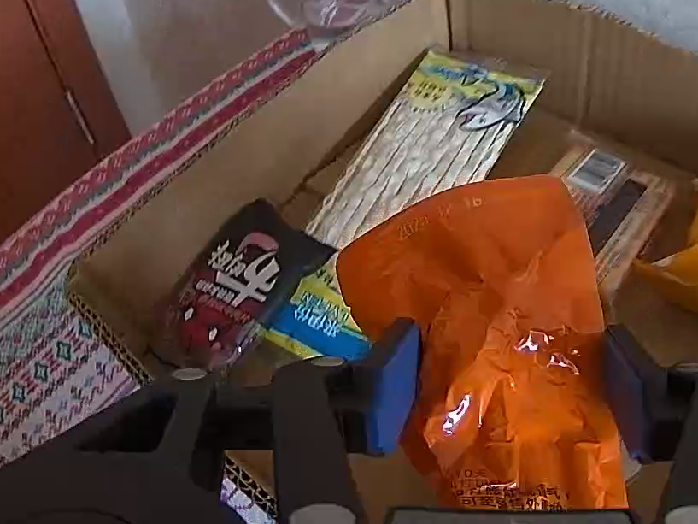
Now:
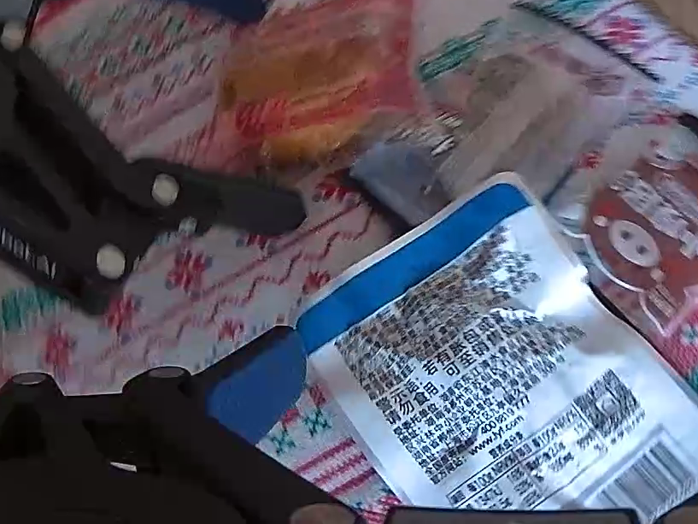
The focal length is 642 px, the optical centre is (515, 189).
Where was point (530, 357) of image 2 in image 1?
out of view
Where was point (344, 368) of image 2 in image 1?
out of view
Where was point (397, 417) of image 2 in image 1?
out of view
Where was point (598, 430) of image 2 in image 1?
out of view
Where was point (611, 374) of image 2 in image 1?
out of view
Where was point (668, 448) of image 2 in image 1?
out of view
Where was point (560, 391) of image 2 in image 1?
out of view
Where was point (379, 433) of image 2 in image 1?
out of view
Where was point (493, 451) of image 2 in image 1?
out of view
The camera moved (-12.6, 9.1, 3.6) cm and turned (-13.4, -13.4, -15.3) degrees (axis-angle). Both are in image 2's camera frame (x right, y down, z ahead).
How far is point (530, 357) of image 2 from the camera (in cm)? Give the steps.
In image 1: out of view, so can't triangulate
Depth: about 15.4 cm
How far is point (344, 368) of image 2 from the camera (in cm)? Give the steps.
In image 1: out of view, so can't triangulate
Depth: about 15.9 cm
